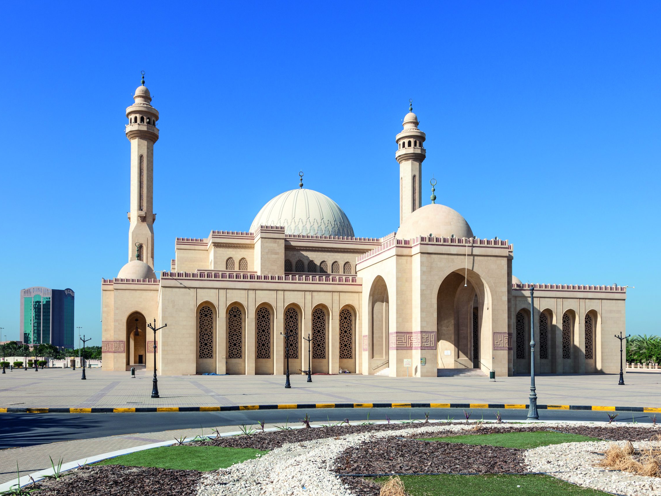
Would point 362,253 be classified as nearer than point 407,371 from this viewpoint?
No

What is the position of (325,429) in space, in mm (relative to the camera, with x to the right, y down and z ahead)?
(-89, 3146, 11609)

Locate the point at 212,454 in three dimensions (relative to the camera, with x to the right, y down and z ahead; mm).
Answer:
(-1597, 2799, 9086)

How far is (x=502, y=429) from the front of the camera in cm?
1149

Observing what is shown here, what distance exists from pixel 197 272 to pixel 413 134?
18.1 meters

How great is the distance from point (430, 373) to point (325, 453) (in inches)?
987

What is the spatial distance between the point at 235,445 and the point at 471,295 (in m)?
29.6

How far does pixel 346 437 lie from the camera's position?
34.5 feet

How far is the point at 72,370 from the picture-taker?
51717 millimetres

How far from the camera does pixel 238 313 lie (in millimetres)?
38693

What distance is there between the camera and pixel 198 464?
8429 millimetres

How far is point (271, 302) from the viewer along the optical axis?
38484 mm

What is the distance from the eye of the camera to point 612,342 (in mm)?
41553

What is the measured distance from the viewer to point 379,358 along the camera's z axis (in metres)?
38.2

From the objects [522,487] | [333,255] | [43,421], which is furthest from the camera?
[333,255]

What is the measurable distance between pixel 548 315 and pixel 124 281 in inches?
1047

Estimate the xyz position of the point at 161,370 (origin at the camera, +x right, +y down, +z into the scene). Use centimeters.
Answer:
(-932, 673, 3686)

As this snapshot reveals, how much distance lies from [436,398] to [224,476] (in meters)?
12.9

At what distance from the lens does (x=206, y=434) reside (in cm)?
1164

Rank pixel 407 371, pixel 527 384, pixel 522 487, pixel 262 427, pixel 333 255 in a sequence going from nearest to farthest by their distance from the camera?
pixel 522 487, pixel 262 427, pixel 527 384, pixel 407 371, pixel 333 255

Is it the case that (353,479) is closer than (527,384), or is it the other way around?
(353,479)

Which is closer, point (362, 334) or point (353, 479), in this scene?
point (353, 479)

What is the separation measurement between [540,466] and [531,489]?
1223 millimetres
